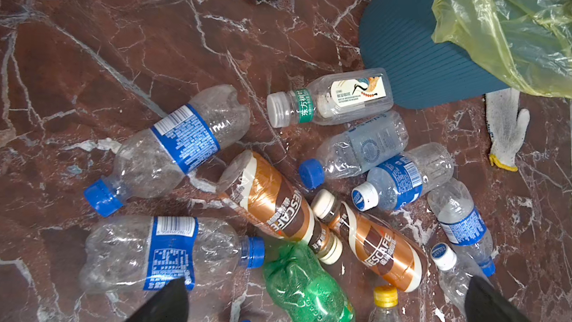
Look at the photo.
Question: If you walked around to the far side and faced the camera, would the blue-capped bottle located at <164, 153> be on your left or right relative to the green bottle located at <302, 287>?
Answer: Right.

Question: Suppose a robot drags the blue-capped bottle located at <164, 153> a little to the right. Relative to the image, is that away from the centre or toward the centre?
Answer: Toward the centre.

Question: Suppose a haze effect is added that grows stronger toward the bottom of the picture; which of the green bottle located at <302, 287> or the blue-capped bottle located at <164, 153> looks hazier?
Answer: The green bottle.

